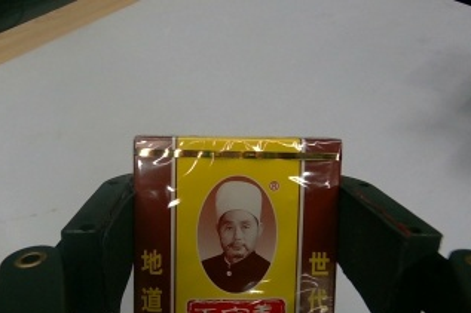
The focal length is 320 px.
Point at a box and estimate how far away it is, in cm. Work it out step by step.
Pixel: (235, 199)
Opposite edges: (135, 246), (335, 246)
Apparent size = 335 − 135 = 200 px
Real size ≈ 5.5 cm
Distance = focal length × real size ÷ apparent size = 320 × 5.5 ÷ 200 = 8.8 cm
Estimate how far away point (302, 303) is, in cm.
8.9
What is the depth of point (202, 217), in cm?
8.8
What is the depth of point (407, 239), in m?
0.07
